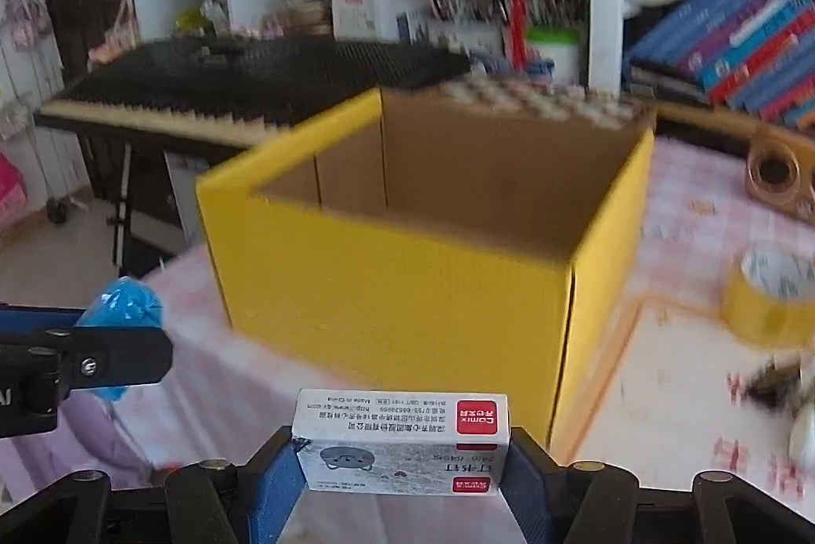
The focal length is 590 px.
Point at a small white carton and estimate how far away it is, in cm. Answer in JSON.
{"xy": [401, 443], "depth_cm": 12.5}
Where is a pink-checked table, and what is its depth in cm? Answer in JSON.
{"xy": [684, 230], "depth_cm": 50.0}
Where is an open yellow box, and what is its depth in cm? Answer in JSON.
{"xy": [420, 259], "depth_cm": 27.8}
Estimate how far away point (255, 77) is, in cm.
86.6
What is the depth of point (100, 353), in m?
0.146
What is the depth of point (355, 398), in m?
0.133
